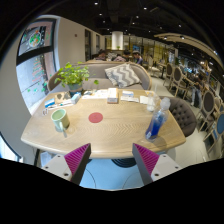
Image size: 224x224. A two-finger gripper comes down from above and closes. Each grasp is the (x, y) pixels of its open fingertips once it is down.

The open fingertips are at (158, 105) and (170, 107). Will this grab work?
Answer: Yes

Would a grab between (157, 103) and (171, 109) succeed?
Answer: Yes

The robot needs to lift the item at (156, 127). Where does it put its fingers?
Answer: [[154, 103], [173, 110]]

